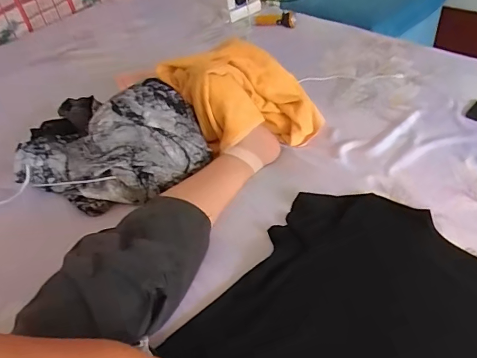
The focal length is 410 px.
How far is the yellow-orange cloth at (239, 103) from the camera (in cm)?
81.1
